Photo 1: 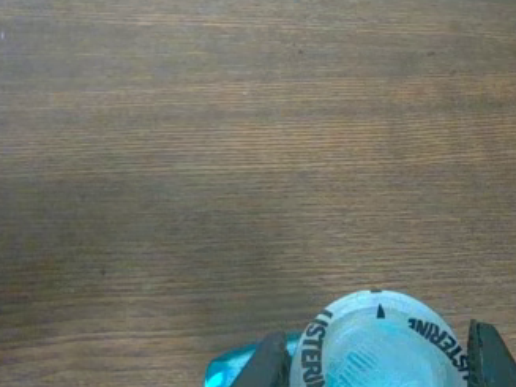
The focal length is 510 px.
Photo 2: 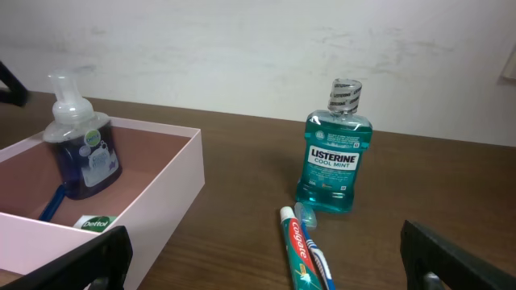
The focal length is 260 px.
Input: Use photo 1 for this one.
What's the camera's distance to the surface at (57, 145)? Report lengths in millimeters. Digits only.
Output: 319
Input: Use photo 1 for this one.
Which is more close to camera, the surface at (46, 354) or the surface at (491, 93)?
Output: surface at (46, 354)
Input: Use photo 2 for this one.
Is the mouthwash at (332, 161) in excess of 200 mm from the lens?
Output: Yes.
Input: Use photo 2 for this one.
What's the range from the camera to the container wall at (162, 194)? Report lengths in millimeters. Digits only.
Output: 273
